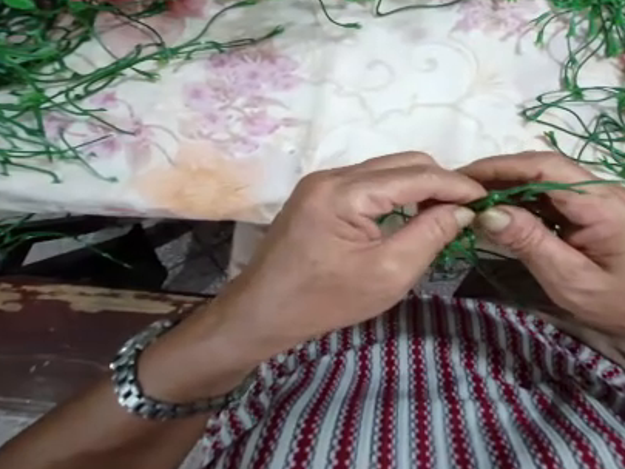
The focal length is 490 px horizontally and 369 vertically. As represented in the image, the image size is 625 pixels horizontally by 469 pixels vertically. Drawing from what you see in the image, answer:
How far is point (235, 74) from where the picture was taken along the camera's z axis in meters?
0.294

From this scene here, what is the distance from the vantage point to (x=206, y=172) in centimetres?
29.6

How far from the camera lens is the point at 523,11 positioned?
0.259m

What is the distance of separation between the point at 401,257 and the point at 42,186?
0.765ft

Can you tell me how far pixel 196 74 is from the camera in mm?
298

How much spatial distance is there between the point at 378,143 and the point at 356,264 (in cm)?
13.1

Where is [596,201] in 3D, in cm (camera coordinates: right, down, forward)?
(10.8, -1.4, 17.4)

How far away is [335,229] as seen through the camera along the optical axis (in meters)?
0.175

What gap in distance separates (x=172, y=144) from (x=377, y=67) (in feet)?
0.445

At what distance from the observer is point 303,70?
0.936ft

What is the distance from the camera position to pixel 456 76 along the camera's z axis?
26.8 centimetres

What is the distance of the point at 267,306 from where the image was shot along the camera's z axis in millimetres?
191

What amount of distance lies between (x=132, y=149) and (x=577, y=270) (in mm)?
253

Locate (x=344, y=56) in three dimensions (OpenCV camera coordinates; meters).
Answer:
(0.016, -0.143, 0.280)

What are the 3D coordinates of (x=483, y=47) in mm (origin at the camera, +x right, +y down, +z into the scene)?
(104, -151, 265)

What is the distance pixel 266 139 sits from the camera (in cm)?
29.0
